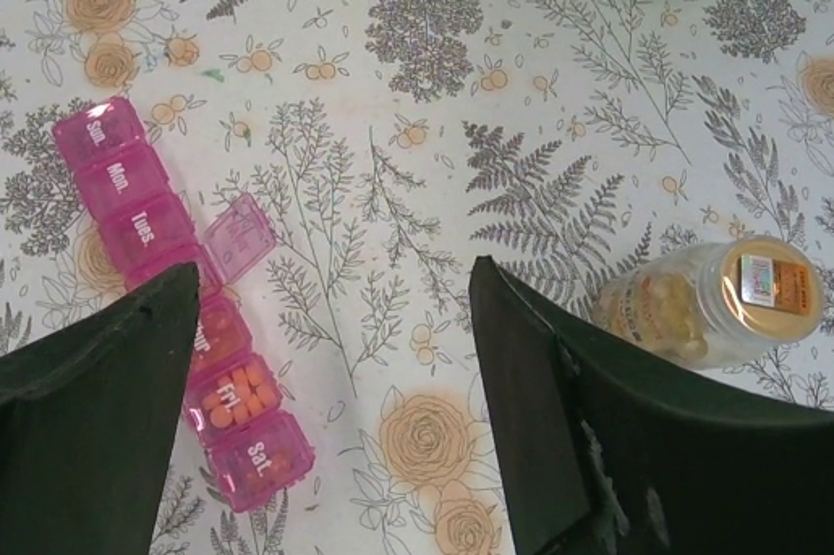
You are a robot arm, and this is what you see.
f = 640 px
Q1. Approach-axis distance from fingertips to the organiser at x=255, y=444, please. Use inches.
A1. About 0.4 inches along the axis.

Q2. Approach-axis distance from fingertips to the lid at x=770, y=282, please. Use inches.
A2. About 1.6 inches along the axis.

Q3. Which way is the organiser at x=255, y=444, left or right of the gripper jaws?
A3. It's left for the organiser at x=255, y=444.

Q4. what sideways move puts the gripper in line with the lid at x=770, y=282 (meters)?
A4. Should be 0.154 meters right.

